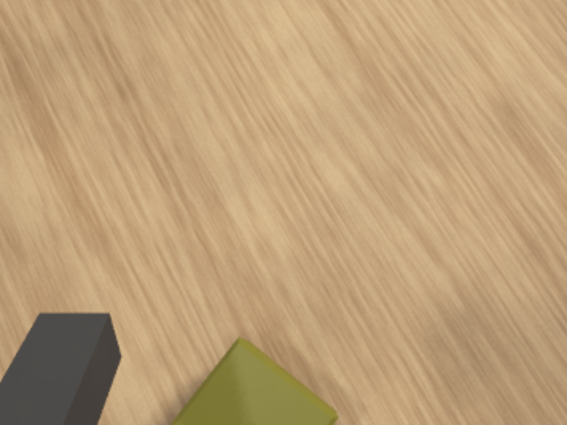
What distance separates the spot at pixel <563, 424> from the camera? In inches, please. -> 6.3 in
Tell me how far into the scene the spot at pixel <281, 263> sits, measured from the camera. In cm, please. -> 17.8 cm
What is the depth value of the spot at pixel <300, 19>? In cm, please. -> 20.3 cm
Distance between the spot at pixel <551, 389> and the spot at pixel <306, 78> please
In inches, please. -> 5.0 in
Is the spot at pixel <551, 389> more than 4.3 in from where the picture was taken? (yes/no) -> yes
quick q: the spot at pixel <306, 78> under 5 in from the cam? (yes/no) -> no
